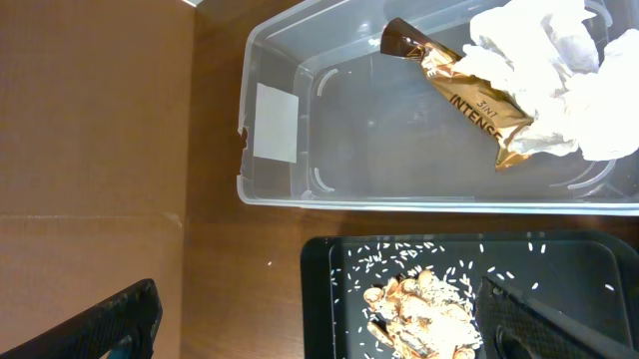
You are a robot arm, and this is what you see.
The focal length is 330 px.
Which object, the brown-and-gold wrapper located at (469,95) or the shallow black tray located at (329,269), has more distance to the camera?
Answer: the shallow black tray
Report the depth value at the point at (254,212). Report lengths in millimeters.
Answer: 470 millimeters
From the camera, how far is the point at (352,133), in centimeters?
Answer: 36.6 centimeters
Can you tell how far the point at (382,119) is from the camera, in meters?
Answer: 0.343 meters
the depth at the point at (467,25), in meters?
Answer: 0.295 meters
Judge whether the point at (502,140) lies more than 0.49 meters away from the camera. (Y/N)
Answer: N
